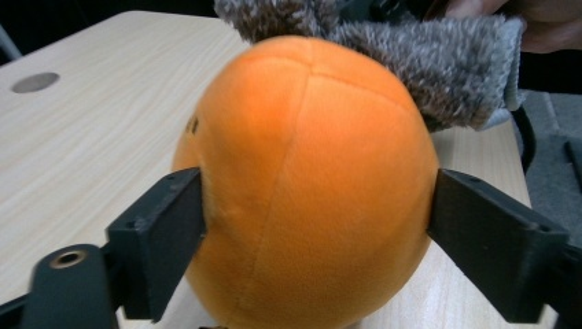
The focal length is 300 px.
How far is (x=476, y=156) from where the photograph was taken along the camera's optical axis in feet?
0.804

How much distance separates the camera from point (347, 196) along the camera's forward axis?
75mm

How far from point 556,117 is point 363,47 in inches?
68.50

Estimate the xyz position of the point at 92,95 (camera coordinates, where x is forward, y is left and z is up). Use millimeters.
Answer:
(332, 223, 78)

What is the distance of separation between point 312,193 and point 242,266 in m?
0.029

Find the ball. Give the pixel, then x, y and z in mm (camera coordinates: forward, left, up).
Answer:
(302,191), at (74, -3, -7)

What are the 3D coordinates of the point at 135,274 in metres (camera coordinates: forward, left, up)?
(0.059, 0.031, -0.022)

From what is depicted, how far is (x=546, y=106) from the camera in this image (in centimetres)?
142.0

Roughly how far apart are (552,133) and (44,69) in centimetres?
171.7

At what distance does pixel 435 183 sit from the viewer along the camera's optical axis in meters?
0.093

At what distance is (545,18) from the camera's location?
166mm

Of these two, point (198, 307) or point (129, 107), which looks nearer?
point (198, 307)

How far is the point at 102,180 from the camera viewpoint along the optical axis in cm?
23.9

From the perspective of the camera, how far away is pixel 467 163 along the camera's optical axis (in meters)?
0.239

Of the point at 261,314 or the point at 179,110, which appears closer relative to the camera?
the point at 261,314

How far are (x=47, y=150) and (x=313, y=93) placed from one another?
29.9 cm

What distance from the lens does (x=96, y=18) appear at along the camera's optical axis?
4.100 feet

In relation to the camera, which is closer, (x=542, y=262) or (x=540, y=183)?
(x=542, y=262)
